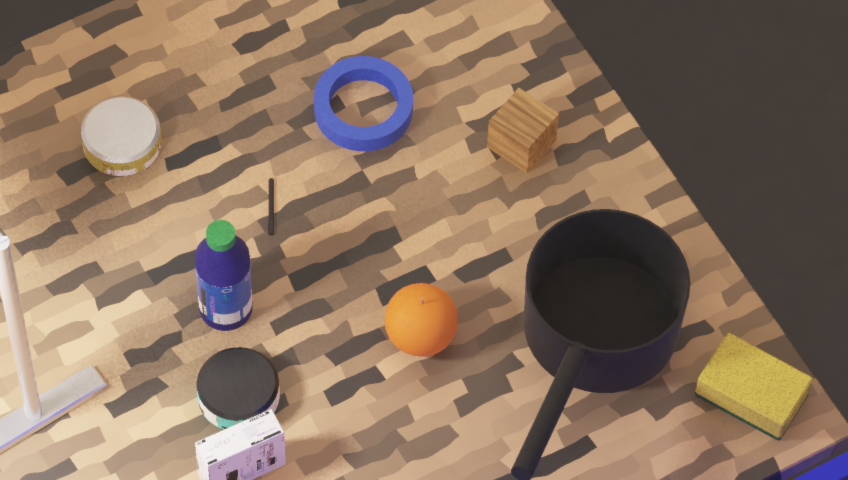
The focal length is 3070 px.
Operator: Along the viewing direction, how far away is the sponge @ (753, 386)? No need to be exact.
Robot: About 10 ft
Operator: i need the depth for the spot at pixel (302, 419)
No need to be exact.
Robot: About 10 ft
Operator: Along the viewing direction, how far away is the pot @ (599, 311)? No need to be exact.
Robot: About 11 ft
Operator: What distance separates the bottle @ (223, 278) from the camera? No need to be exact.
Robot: About 10 ft
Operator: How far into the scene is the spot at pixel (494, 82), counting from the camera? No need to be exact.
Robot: About 11 ft
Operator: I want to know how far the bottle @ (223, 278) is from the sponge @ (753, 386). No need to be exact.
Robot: About 2 ft
